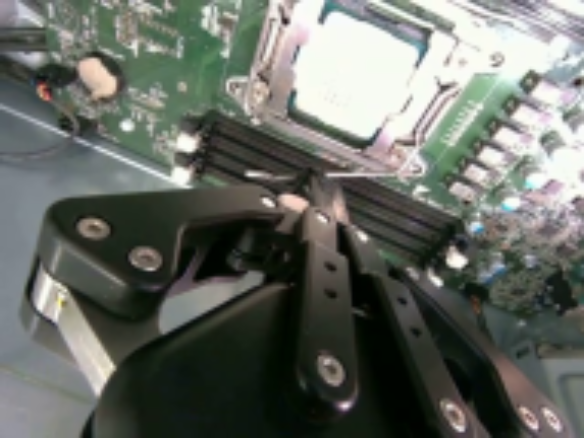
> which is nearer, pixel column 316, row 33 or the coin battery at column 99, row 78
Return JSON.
{"result": "pixel column 316, row 33"}
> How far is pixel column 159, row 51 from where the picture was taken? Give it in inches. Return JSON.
{"result_in": 7}
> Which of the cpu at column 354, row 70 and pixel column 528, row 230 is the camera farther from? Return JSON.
{"result": "pixel column 528, row 230"}
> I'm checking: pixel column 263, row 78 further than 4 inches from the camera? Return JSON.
{"result": true}
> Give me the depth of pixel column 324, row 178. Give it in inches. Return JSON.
{"result_in": 6}
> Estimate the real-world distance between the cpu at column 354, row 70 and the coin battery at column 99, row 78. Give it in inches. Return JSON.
{"result_in": 5}
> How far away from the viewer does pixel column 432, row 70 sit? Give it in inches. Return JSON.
{"result_in": 6}
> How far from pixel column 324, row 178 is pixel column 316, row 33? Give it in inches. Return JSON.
{"result_in": 2}
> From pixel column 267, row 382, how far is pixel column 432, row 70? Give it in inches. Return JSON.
{"result_in": 5}
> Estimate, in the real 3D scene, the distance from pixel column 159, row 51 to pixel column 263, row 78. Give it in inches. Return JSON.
{"result_in": 2}
